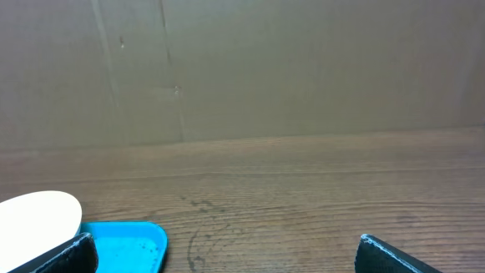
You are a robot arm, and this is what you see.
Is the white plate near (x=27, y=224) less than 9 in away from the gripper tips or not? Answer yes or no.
No.
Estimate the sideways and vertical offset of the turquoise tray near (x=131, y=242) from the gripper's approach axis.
123 mm left, 186 mm down.
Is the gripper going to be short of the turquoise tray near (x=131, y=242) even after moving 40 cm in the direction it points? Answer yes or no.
No.
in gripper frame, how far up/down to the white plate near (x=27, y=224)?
188 mm down.
